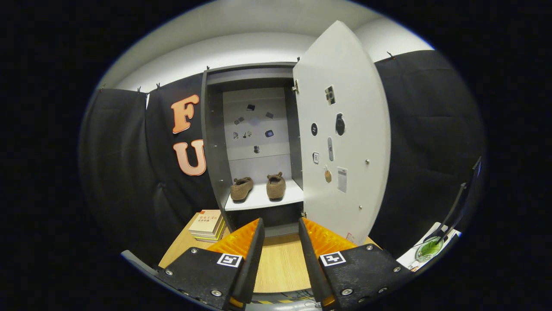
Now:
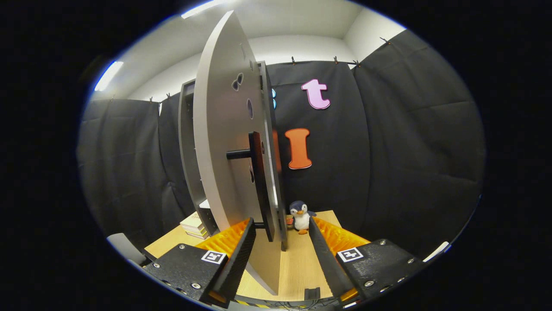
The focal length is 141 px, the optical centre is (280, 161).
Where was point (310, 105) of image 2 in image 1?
hidden
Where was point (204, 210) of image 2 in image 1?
[227, 212]
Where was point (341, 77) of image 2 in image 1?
hidden
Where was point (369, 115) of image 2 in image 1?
hidden
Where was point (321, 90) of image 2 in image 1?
hidden
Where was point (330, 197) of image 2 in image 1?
hidden
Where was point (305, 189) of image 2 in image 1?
hidden
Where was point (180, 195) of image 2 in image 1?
[172, 196]
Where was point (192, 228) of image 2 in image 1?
[203, 232]
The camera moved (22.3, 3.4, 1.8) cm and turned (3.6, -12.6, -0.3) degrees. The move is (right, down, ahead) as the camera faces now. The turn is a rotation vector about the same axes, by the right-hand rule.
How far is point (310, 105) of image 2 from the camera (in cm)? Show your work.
Match in image 1: hidden, so can't triangulate
Estimated depth ≈ 85.5 cm
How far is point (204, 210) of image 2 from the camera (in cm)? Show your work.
Match in image 1: (227, 212)
Lens distortion: too large to triangulate
Estimated depth ≈ 52.2 cm
